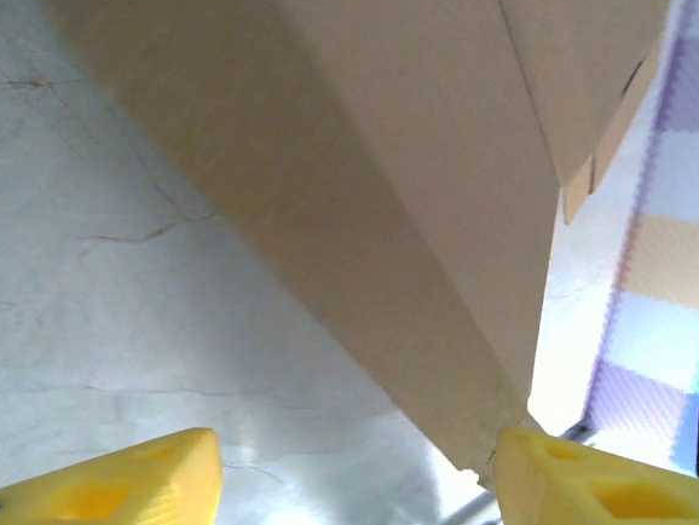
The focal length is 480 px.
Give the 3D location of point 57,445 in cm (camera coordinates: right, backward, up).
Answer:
(-9.7, -15.6, -6.1)

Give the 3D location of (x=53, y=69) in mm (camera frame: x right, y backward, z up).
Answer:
(-81, -131, 53)

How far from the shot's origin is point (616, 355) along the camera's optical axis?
54.3 cm

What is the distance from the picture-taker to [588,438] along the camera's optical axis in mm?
563

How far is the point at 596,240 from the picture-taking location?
41.1 cm

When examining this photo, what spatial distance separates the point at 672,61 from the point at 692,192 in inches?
5.32

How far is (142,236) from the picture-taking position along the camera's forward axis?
0.157m

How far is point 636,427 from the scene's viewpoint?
0.533 m

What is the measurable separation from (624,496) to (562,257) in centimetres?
32.9

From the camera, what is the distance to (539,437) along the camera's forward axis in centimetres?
8.3

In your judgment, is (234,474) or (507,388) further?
(234,474)

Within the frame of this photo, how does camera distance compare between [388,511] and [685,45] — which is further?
[685,45]

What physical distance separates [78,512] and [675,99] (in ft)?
1.936

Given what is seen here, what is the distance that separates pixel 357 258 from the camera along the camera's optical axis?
133 mm

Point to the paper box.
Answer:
(373,188)

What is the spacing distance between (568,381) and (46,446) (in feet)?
1.436

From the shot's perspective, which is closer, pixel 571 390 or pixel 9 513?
pixel 9 513

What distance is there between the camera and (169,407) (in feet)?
0.589
